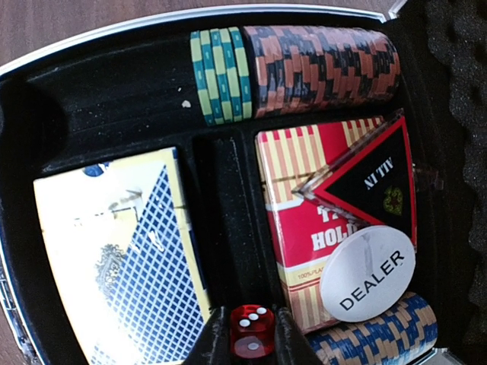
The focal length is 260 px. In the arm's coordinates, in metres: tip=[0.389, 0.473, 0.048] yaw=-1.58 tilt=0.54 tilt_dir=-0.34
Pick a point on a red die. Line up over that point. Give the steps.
Red die: pixel (253, 323)
Where the gripper would land: (251, 318)
Offset right in the image ≈ -0.002 m
Offset up in the image ≈ 0.005 m
Image right, in the arm's axes = (cos(yaw), sin(yaw)) = (cos(-1.58), sin(-1.58)) = (-0.009, -1.000)
Image up, in the arm's axes = (-sin(yaw), cos(yaw)) = (1.000, -0.009)
Move = offset right * image right + offset up * image up = -0.002 * (-0.009, -1.000) + 0.005 * (1.000, -0.009) = (0.005, 0.002) m
Goal = tip + move = (0.389, 0.473) + (0.005, 0.002) = (0.394, 0.475) m
Length of the move = sqrt(0.005^2 + 0.002^2) = 0.005 m
Lined up before moving (within 0.02 m)? 0.005 < 0.02, so yes
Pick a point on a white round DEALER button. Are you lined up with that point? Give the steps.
White round DEALER button: pixel (367, 273)
Where the gripper would land: (251, 318)
Offset right in the image ≈ 0.048 m
Offset up in the image ≈ 0.015 m
Image right, in the arm's axes = (cos(yaw), sin(yaw)) = (cos(-1.58), sin(-1.58)) = (-0.009, -1.000)
Image up, in the arm's axes = (-sin(yaw), cos(yaw)) = (1.000, -0.009)
Move = offset right * image right + offset up * image up = 0.048 * (-0.009, -1.000) + 0.015 * (1.000, -0.009) = (0.015, -0.048) m
Goal = tip + move = (0.389, 0.473) + (0.015, -0.048) = (0.404, 0.425) m
Length of the move = sqrt(0.015^2 + (-0.048)^2) = 0.050 m
Lined up (within 0.02 m)? 0.050 >= 0.02, so no
